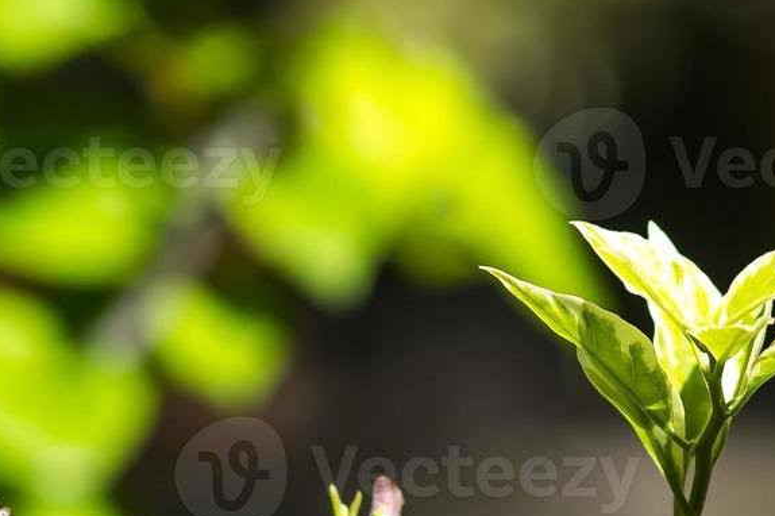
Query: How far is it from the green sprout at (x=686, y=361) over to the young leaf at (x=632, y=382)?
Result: 1.4 centimetres
